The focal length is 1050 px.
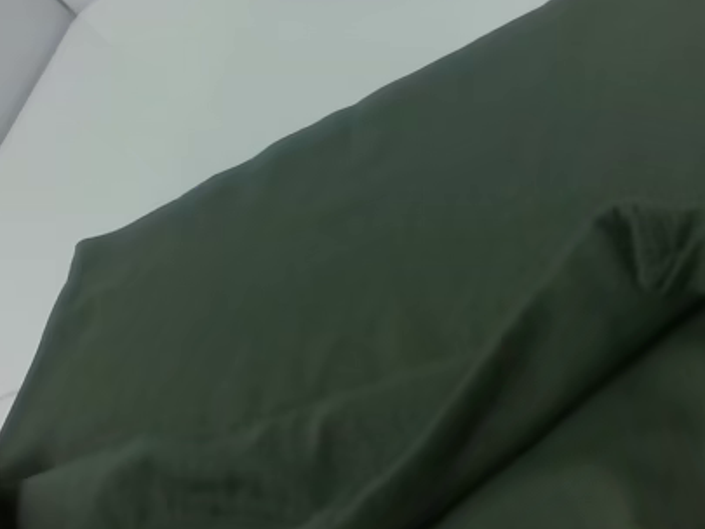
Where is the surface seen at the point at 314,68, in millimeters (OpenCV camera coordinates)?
(-23, -119, 642)

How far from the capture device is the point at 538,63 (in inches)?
18.40

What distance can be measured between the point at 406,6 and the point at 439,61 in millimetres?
88

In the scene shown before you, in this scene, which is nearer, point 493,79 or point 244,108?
point 493,79

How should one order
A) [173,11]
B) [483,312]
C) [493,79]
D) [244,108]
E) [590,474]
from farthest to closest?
[173,11]
[244,108]
[493,79]
[483,312]
[590,474]

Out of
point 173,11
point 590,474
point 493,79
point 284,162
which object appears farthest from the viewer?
point 173,11

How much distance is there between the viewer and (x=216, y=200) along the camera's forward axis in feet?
2.006

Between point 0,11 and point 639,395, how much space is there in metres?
0.969

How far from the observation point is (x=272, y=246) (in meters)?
0.533

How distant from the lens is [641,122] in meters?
0.395

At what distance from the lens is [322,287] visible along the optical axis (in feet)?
1.559

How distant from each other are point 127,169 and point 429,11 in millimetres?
285

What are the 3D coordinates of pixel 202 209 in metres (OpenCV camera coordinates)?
(-0.088, -0.032, 0.618)

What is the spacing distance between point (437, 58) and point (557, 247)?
7.39 inches

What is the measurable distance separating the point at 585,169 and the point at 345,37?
27.3 cm

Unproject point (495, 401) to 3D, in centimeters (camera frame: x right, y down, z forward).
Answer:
(4.2, 4.0, 31.5)

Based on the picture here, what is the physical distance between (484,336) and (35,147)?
70.2 cm

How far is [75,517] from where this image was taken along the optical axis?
0.449m

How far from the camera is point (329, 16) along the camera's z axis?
2.219 feet

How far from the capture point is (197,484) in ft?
1.332

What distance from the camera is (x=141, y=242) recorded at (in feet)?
2.139

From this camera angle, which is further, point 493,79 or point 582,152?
point 493,79

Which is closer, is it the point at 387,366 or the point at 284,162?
the point at 387,366
